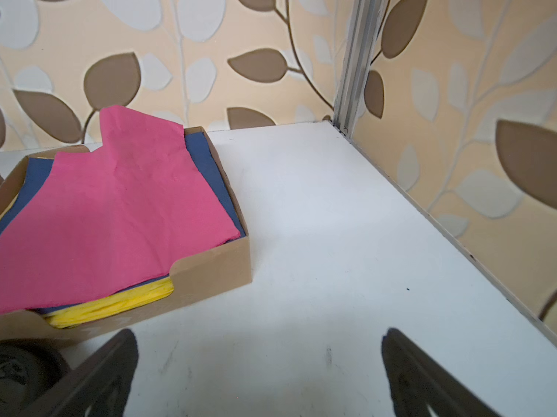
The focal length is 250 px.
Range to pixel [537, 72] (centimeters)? I'd estimate 25.2 cm.
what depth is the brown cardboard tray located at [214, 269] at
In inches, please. About 7.6 in from the camera.
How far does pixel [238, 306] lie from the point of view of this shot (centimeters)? Close to 21.1 cm.
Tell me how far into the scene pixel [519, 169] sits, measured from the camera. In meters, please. 0.275 m from the camera.
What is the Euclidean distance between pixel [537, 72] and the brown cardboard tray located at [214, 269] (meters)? About 0.340 m, straight-line.
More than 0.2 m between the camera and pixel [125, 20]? Yes
